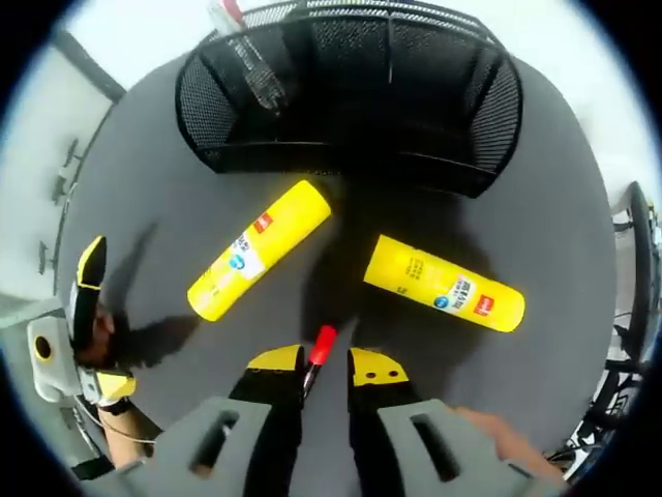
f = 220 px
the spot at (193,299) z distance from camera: 127 millimetres
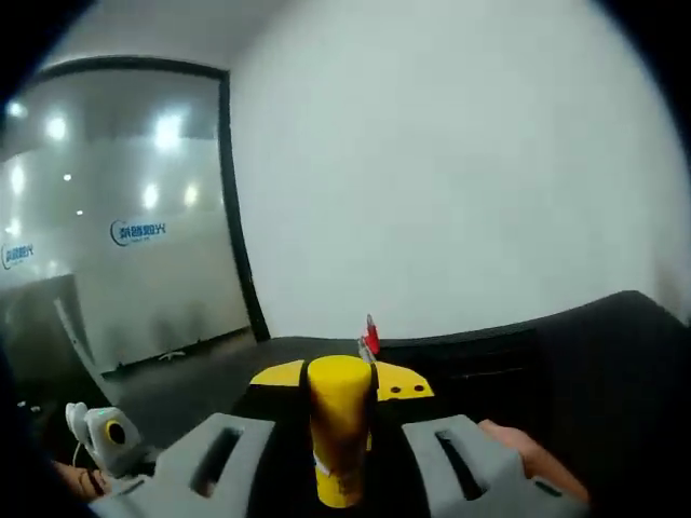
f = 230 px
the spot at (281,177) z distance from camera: 737 millimetres
